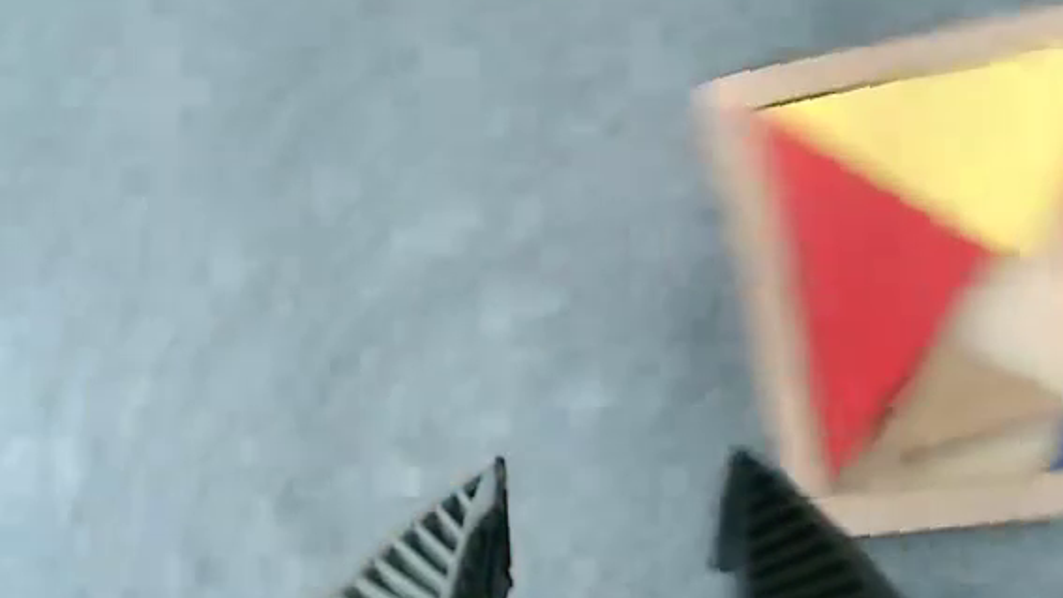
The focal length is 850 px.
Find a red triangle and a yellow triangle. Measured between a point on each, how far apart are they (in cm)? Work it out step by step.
Red triangle: pixel (882, 272), depth ≈ 18.6 cm
Yellow triangle: pixel (985, 147), depth ≈ 18.3 cm
Difference across the image ≈ 3.4 cm
Depth difference = 18.6 − 18.3 = 0.3 cm
Straight-line distance = √(difference across the image² + depth difference²) = √(3.4² + 0.3²) = 3.4 cm
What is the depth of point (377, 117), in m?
0.197
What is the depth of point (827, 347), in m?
0.187
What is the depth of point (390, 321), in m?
0.198
